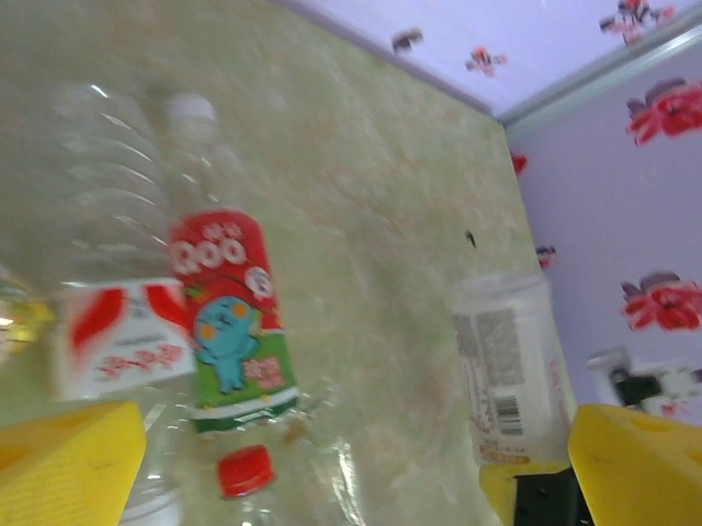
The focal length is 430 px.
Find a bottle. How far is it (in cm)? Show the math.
Pixel: (247, 384)
Edges: (171, 267), (266, 253)
Apparent span = √((266 - 171)² + (267 - 253)²) = 96 px
Real span ≈ 5.5 cm
Distance = focal length × real span / apparent span = 430 × 5.5 / 96 = 24.6 cm
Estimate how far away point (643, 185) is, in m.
0.634
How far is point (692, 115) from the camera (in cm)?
59.5
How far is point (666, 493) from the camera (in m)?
0.065
